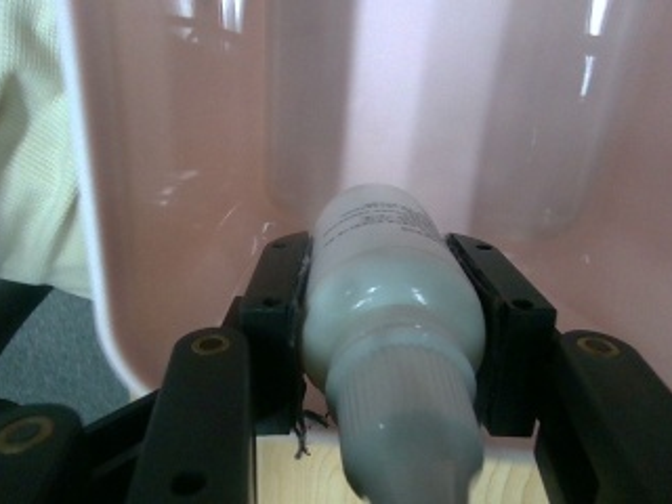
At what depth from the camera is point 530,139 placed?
191 mm

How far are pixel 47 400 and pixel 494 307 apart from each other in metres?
1.255

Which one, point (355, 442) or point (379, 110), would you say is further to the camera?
point (379, 110)

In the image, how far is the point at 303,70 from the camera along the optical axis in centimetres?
18.6

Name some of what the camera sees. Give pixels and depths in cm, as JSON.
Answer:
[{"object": "ribbed cap", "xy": [402, 421], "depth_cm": 5.8}, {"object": "small white bottle", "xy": [387, 316], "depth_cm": 7.1}]

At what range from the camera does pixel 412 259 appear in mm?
77

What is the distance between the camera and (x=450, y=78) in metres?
0.183

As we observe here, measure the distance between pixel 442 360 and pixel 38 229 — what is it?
275 millimetres

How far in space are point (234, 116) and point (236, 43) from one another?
0.028 metres

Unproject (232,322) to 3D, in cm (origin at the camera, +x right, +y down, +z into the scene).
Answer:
(-1.9, 1.3, 8.2)

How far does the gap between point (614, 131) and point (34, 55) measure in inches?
10.52

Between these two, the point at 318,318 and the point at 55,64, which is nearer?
the point at 318,318

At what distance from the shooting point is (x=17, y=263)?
28.4 cm

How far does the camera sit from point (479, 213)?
20.5cm

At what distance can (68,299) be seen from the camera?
0.948m

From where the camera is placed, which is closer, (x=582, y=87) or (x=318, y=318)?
(x=318, y=318)

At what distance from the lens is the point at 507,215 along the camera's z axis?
20.5cm

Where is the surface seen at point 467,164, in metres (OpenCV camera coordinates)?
(0.056, -0.037, 0.197)
